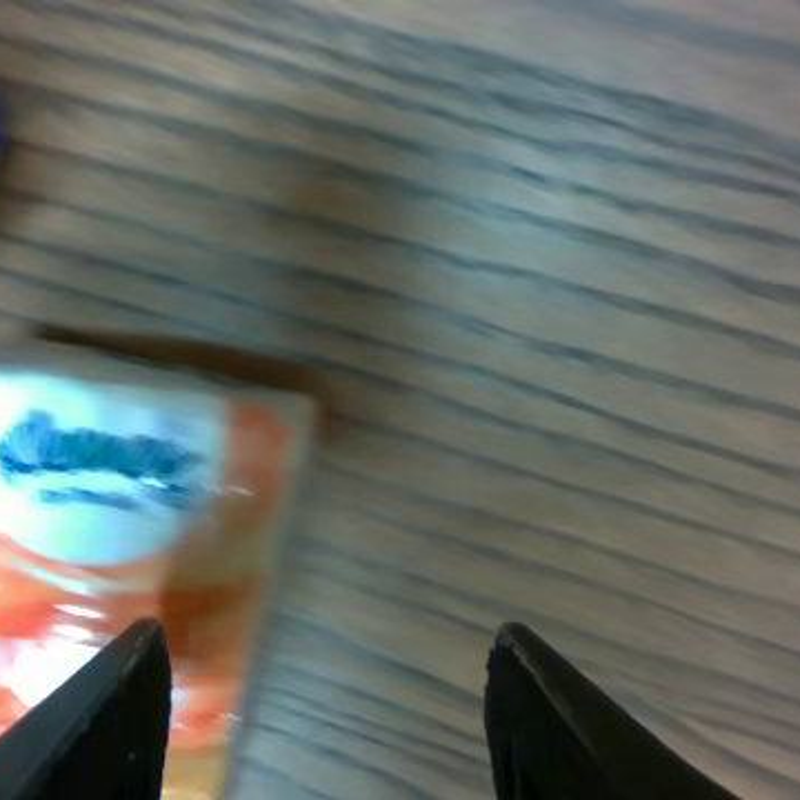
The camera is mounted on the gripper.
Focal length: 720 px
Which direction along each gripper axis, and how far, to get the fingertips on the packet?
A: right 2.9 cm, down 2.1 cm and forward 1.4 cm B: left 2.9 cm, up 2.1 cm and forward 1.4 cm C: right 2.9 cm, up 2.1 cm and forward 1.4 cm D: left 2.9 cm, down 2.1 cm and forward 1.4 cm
B
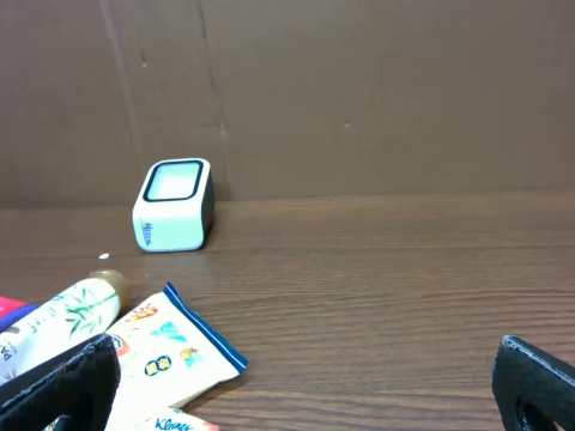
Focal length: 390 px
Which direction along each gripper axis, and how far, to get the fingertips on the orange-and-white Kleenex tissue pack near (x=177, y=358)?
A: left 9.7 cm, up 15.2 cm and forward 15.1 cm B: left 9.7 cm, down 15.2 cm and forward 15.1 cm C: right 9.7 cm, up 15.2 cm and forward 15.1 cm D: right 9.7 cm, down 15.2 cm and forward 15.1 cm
B
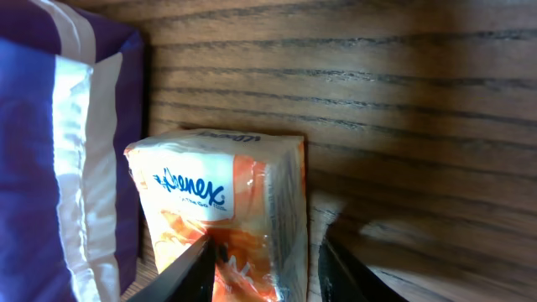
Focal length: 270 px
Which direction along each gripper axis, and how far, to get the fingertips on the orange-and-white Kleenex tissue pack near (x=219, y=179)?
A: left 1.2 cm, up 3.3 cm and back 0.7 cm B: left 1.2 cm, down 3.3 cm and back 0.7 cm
A
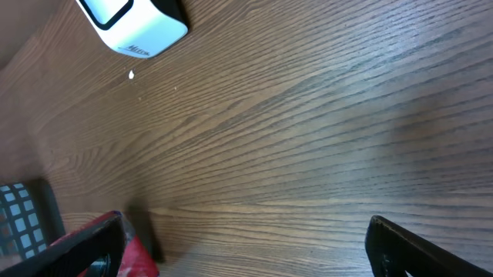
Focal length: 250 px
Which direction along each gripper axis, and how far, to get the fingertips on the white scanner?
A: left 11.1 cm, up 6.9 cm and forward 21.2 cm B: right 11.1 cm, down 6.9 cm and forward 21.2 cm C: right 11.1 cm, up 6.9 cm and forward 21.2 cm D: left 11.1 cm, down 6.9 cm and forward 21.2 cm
A
